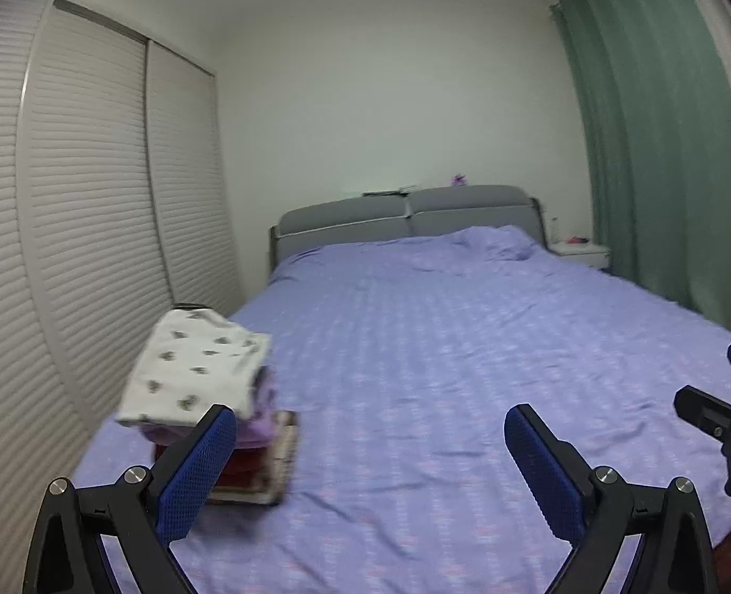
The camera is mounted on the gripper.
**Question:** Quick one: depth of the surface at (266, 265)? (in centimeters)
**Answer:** about 247.2 centimeters

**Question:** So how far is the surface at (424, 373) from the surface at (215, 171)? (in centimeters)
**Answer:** about 232.9 centimeters

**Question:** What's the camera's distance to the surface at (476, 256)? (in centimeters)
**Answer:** about 138.3 centimeters

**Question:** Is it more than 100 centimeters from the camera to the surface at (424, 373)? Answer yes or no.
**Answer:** no

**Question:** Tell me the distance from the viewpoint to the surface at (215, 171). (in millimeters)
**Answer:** about 2190 millimeters

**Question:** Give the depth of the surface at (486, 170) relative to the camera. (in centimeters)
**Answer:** about 218.7 centimeters

